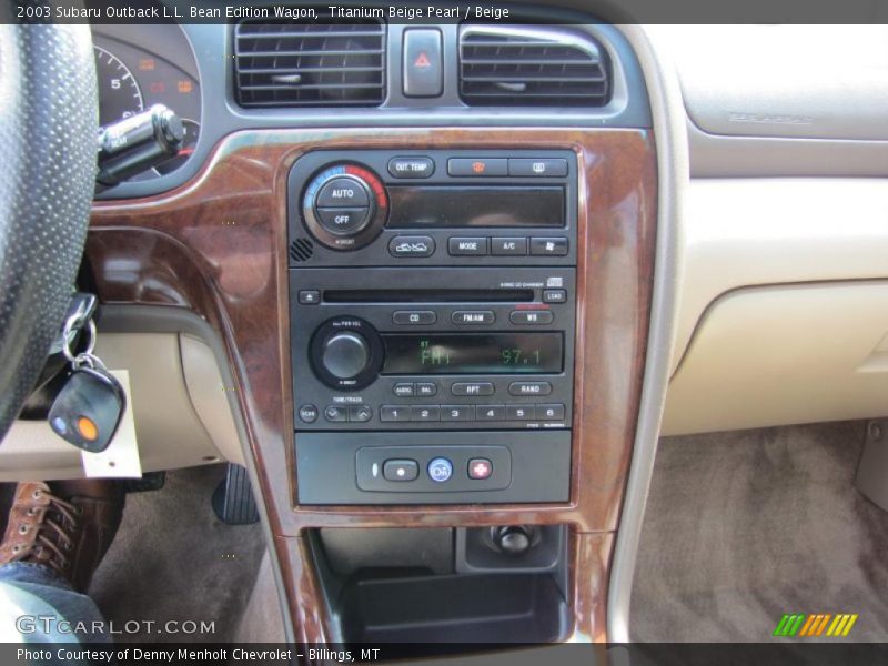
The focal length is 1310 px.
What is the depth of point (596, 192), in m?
0.838
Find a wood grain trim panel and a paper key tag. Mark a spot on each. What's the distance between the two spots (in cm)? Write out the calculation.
Wood grain trim panel: pixel (251, 323), depth ≈ 85.9 cm
Paper key tag: pixel (119, 445), depth ≈ 88.3 cm
Gap in the image plane ≈ 12.4 cm
Depth gap = 88.3 − 85.9 = 2.4 cm
Straight-line distance = √(gap in the image plane² + depth gap²) = √(12.4² + 2.4²) = 12.6 cm
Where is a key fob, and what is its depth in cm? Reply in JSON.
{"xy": [88, 409], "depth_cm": 76.7}
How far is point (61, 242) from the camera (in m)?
0.642
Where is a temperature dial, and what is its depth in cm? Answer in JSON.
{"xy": [345, 207], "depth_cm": 82.2}
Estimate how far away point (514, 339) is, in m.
0.853
